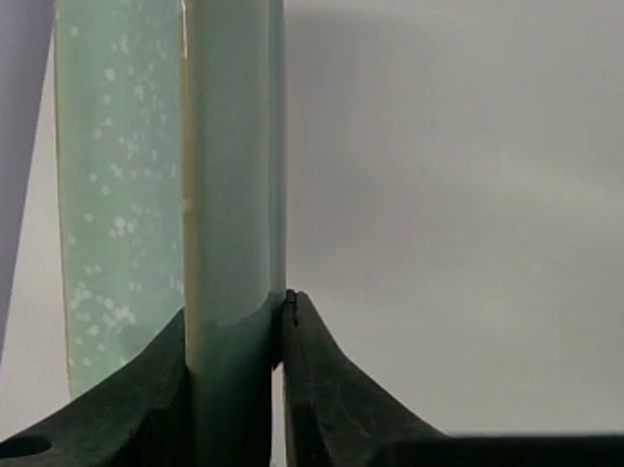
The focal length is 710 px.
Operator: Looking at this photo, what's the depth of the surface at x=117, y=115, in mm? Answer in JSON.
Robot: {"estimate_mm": 183}
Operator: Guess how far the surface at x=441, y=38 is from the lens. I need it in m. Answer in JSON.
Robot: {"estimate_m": 0.272}
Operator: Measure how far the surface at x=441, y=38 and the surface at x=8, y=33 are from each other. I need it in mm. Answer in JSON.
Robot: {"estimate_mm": 311}
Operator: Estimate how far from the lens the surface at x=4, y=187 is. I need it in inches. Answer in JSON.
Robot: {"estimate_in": 19.0}
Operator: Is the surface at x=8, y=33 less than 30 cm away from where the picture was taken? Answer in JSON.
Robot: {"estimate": false}
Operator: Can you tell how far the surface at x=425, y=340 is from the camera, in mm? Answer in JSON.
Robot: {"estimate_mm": 276}
